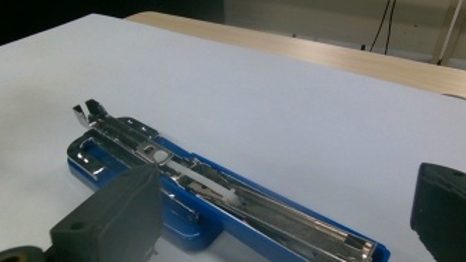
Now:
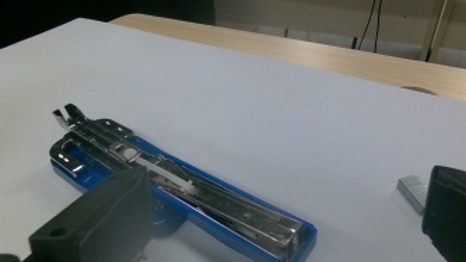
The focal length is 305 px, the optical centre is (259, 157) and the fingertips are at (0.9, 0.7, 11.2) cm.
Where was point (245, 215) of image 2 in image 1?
[303, 231]
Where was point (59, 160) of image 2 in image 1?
[78, 160]
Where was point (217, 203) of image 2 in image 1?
[267, 216]
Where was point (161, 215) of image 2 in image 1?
[196, 226]
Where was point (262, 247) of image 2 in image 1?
out of view
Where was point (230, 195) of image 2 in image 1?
[281, 207]
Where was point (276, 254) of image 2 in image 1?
out of view
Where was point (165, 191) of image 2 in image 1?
[205, 200]
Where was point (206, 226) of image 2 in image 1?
[254, 241]
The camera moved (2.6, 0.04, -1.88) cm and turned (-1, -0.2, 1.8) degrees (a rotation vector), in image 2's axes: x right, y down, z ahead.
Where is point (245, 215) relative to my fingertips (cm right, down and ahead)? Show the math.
In image 1: (303, 231)
Lens distortion: small
Corrected for the turn = (303, 231) rotated by (1, 0.2, -1.8) degrees = (306, 224)
Disparity in x = 306 - 245 = 61 px
Pixels from centre = 306 - 259 = 47 px
Depth = (focal length * move right - pixels from centre * move ahead) / disparity = (305 * 2.6 - 47 * (-1.88)) / 61 = (793 - (-88.36)) / 61 = 881.36 / 61 = 14.4 cm
Right of the camera = (x - centre x) * depth / focal length = (245 - 259) * 14.4 / 305 = -0.7 cm
Down from the camera = (y - centre y) * depth / focal length = (215 - 157) * 14.4 / 305 = 2.7 cm
Offset = (right, down, depth) - fingertips = (-0.7, 2.7, 14.4) - (0.9, 0.7, 11.2) = (-1.6, 2.0, 3.2) cm
If I closed now, would that point be between the fingertips? no
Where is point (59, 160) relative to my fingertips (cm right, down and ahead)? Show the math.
In image 1: (78, 160)
Lens distortion: small
Corrected for the turn = (78, 160) rotated by (1, 0.2, -1.8) degrees = (80, 160)
Disparity in x = 80 - 59 = 21 px
Pixels from centre = 80 - 259 = -179 px
Depth = (focal length * move right - pixels from centre * move ahead) / disparity = (305 * 2.6 - (-179) * (-1.88)) / 21 = (793 - 336.52) / 21 = 456.48 / 21 = 21.7 cm
Right of the camera ~ -14.4 cm
Down from the camera ~ 0.2 cm
Offset = (right, down, depth) - fingertips = (-14.4, 0.2, 21.7) - (0.9, 0.7, 11.2) = (-15.3, -0.5, 10.5) cm
If I closed now, would that point be between the fingertips? no
